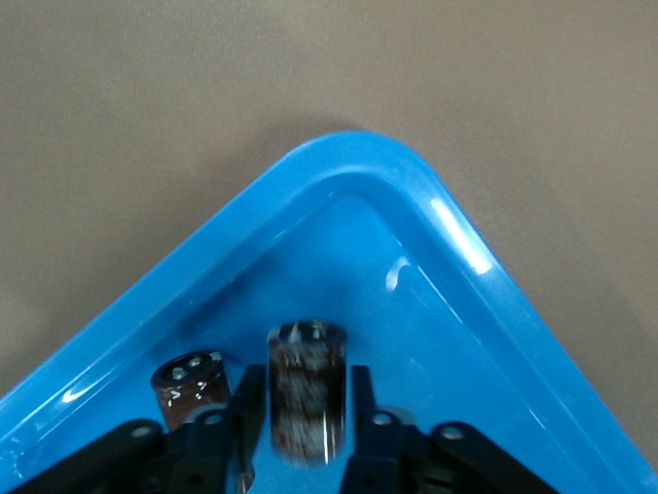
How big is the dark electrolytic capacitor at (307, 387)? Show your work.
Physical size ~ 4.9 cm
Edges: (307, 321), (307, 462)
Size in pixels = 462 - 321 = 141 px
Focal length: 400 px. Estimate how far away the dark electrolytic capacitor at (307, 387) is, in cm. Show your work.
Distance from the camera = focal length * physical size / size in pixels = 400 * 4.9 / 141 = 13.9 cm
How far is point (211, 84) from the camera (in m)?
0.153
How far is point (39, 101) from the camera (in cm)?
15.4
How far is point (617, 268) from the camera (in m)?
0.175
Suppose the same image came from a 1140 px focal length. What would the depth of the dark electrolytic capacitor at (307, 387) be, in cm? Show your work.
Distance from the camera = focal length * physical size / size in pixels = 1140 * 4.9 / 141 = 39.6 cm
